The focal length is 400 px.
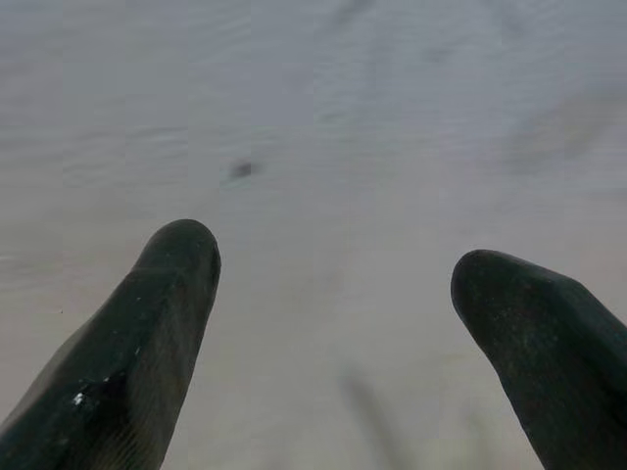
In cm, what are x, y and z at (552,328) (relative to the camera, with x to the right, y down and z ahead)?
(4.1, 1.6, 6.8)

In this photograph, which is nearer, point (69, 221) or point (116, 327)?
point (116, 327)

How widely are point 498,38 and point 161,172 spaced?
5.53 inches

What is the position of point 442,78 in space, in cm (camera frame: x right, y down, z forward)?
(5.1, -6.3, 16.0)

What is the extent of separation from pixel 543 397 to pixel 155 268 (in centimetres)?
7.5

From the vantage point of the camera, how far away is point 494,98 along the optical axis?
173 millimetres

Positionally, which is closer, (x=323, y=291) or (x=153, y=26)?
(x=153, y=26)

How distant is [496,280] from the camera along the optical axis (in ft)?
0.283

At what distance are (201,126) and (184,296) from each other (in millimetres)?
83

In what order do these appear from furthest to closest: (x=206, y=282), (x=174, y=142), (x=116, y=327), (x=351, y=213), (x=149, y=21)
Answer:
(x=351, y=213) → (x=174, y=142) → (x=149, y=21) → (x=206, y=282) → (x=116, y=327)

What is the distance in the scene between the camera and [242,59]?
0.132m

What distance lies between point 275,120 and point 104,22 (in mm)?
60

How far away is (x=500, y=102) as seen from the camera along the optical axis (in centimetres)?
17.5

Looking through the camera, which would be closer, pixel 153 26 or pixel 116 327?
pixel 116 327

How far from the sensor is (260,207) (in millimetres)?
167

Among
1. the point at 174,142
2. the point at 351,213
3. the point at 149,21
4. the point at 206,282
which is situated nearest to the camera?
the point at 206,282

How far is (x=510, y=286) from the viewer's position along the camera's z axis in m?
0.081

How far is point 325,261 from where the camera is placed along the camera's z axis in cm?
19.6

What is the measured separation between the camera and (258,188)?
0.162 metres

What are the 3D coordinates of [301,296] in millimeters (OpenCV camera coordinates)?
(-7, 31, 202)

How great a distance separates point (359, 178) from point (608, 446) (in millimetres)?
133

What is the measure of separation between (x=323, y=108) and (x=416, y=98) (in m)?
0.040

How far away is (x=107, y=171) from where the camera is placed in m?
0.138
